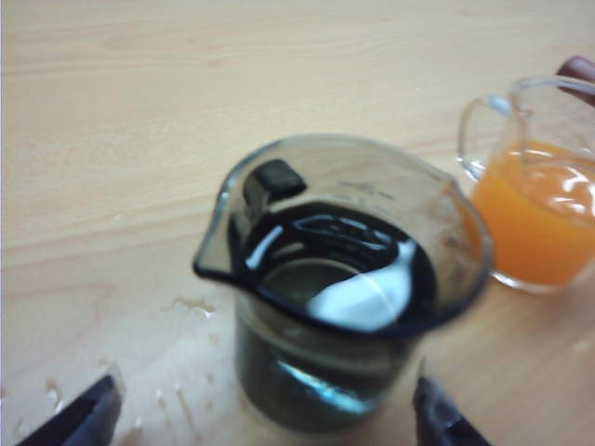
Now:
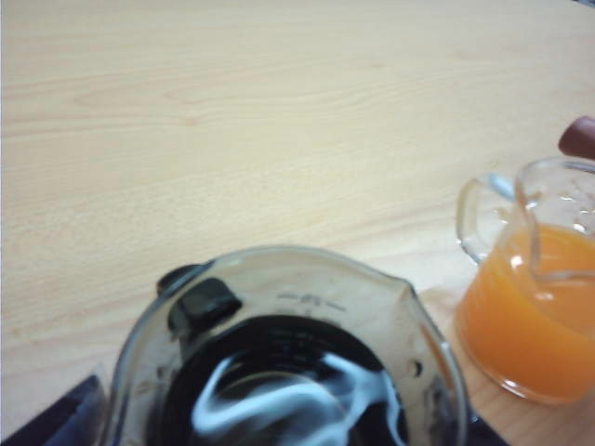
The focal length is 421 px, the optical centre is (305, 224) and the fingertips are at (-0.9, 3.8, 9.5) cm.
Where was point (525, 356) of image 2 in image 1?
[517, 247]
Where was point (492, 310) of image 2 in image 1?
[489, 210]
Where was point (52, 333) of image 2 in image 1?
[107, 226]
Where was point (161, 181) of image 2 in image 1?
[189, 112]
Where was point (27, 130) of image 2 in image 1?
[64, 67]
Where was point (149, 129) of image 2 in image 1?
[175, 69]
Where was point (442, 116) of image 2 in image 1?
[446, 65]
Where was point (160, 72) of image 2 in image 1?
[180, 20]
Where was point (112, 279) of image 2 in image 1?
[153, 188]
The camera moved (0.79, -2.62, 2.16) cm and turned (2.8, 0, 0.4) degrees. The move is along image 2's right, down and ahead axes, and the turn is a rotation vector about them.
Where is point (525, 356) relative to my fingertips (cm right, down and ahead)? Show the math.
Same point in image 1: (517, 247)
Lens distortion: small
Corrected for the turn = (517, 247) rotated by (-2.8, 0, -0.4) degrees = (518, 266)
Disparity in y = 266 - 356 = -90 px
Pixels from centre = 266 - 224 = 42 px
Depth = (focal length * move down - pixels from centre * move ahead) / disparity = (421 * (-2.62) - 42 * 2.16) / (-90) = (-1103.02 - 90.72) / (-90) = -1193.74 / (-90) = 13.3 cm
Right of the camera = (x - centre x) * depth / focal length = (525 - 305) * 13.3 / 421 = 7.0 cm
Down from the camera = (y - centre y) * depth / focal length = (356 - 224) * 13.3 / 421 = 4.2 cm
Offset = (right, down, depth) - fingertips = (7.0, 4.2, 13.3) - (-0.9, 3.8, 9.5) = (7.9, 0.4, 3.8) cm
Is that point where the fingertips would close? no
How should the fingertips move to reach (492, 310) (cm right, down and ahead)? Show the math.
Same point in image 1: (489, 210)
Lens distortion: small
Corrected for the turn = (489, 210) rotated by (-2.8, 0, -0.4) degrees = (489, 229)
Disparity in y = 229 - 310 = -81 px
Pixels from centre = 229 - 224 = 5 px
Depth = (focal length * move down - pixels from centre * move ahead) / disparity = (421 * (-2.62) - 5 * 2.16) / (-81) = (-1103.02 - 10.8) / (-81) = -1113.82 / (-81) = 13.8 cm
Right of the camera = (x - centre x) * depth / focal length = (492 - 305) * 13.8 / 421 = 6.1 cm
Down from the camera = (y - centre y) * depth / focal length = (310 - 224) * 13.8 / 421 = 2.8 cm
Offset = (right, down, depth) - fingertips = (6.1, 2.8, 13.8) - (-0.9, 3.8, 9.5) = (7.0, -1.0, 4.3) cm
Is that point where the fingertips would close? no
